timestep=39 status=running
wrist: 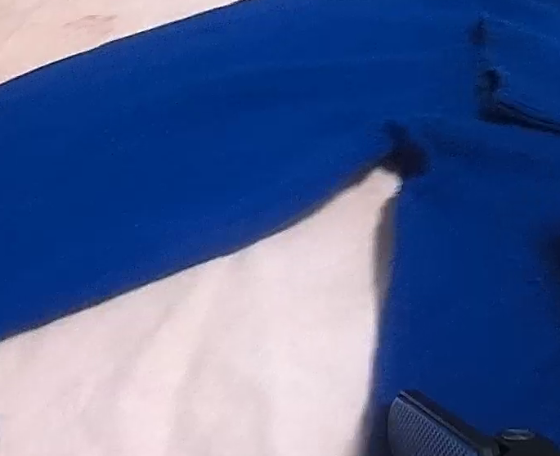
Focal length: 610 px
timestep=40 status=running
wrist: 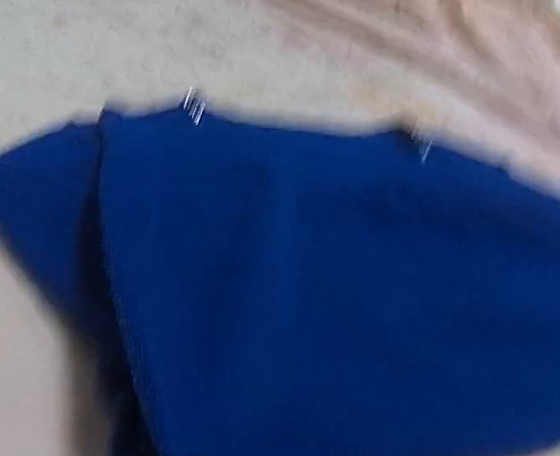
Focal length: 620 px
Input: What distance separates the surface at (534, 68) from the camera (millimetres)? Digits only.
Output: 795
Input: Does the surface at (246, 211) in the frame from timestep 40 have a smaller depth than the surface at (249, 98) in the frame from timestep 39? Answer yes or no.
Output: No
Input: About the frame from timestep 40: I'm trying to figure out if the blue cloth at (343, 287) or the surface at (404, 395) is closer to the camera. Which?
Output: surface at (404, 395)
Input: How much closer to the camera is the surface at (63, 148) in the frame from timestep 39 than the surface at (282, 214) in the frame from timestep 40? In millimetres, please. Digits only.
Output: 110
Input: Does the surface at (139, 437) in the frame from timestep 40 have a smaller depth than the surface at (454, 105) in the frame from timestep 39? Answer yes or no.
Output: Yes
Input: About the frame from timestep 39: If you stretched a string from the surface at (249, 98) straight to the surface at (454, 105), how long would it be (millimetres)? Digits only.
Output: 81
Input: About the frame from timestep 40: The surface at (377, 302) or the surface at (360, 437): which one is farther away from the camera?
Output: surface at (377, 302)
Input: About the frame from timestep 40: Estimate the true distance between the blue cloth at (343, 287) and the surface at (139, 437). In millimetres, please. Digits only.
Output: 136
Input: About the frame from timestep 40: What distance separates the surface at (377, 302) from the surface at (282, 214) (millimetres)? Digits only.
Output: 67
